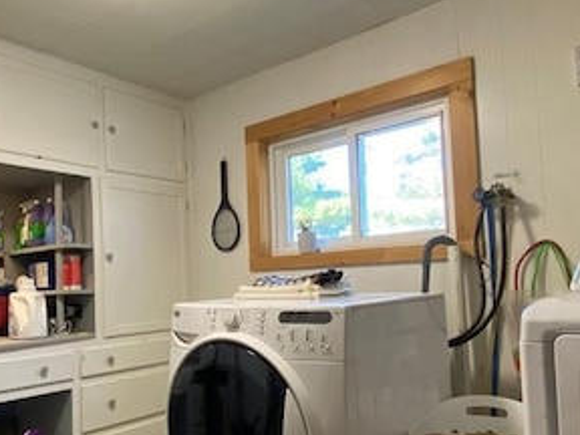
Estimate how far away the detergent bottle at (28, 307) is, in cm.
251.6
